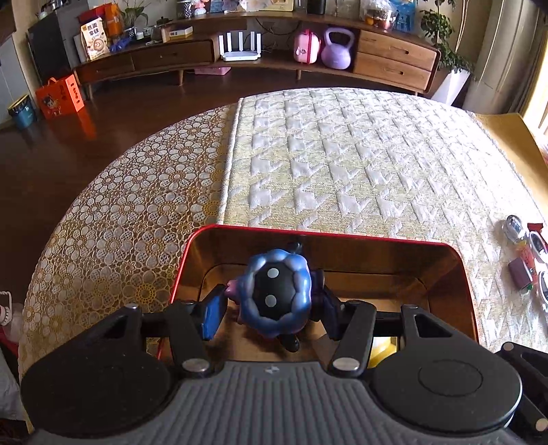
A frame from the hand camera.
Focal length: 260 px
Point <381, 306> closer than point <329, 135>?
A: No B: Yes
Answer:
B
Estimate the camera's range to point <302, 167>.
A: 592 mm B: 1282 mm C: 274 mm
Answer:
C
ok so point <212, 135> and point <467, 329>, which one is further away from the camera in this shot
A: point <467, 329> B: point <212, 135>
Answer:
B
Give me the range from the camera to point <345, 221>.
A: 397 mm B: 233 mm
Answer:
B
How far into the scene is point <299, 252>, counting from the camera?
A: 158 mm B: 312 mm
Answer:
A
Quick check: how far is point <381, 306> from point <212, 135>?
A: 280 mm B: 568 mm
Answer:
A
